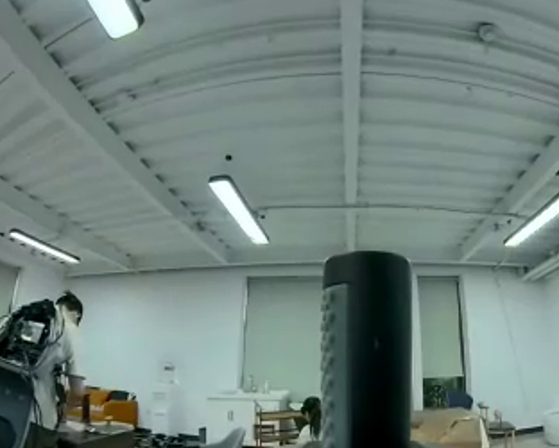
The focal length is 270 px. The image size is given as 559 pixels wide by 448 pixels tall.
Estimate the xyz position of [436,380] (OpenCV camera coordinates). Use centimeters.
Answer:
(224.6, 224.4, 304.0)

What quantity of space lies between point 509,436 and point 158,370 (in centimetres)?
524.7

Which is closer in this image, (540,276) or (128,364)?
(540,276)

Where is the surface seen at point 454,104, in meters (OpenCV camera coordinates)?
(1.176, -0.948, 1.726)

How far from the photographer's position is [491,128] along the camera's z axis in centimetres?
177.2

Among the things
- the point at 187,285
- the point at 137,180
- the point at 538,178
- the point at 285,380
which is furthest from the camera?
the point at 187,285

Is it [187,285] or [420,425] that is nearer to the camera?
[420,425]

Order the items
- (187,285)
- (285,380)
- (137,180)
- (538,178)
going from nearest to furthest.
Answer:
1. (538,178)
2. (137,180)
3. (285,380)
4. (187,285)

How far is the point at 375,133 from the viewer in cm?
214.4

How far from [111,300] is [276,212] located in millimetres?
3723

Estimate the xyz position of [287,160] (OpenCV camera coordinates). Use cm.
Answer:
(6.2, -58.1, 258.4)

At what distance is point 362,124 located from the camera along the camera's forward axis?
210.1 cm

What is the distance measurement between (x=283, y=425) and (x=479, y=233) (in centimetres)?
358.8

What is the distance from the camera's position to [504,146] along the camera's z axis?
186.0 centimetres

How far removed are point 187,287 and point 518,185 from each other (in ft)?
15.97

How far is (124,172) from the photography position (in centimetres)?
253.3

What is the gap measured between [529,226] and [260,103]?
2.84 meters

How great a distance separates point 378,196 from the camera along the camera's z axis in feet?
9.32

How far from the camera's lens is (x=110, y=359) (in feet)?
14.05

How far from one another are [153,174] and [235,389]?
3.00 meters

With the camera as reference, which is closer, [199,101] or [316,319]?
[199,101]

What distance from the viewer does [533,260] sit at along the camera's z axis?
10.143ft

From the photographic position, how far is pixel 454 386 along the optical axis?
290.5 cm
